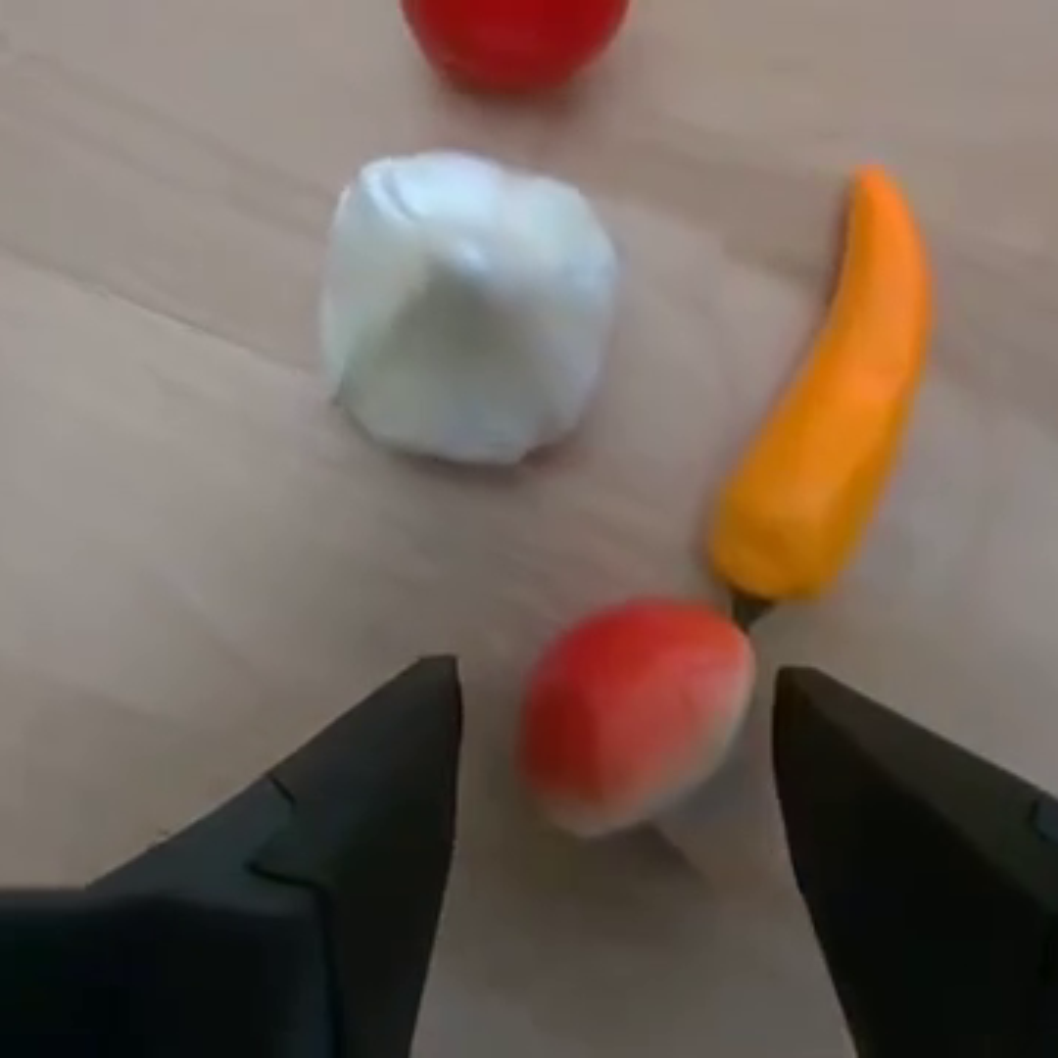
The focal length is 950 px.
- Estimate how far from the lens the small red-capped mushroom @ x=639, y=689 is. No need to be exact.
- 4 inches
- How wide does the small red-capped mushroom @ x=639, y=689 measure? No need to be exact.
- 1 inch
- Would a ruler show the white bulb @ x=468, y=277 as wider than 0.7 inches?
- Yes
